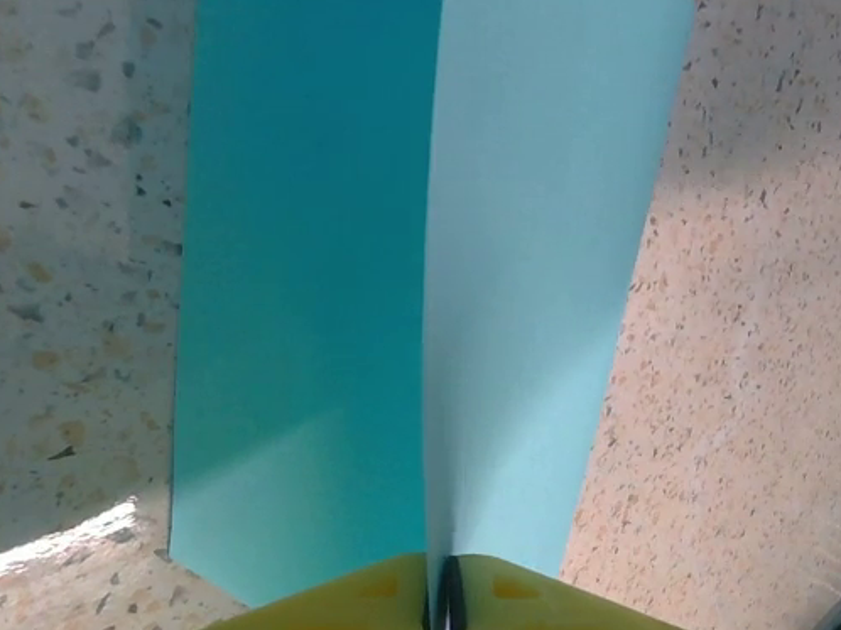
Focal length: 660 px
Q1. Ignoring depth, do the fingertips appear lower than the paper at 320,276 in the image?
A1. yes

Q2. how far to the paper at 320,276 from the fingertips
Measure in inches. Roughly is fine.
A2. 2

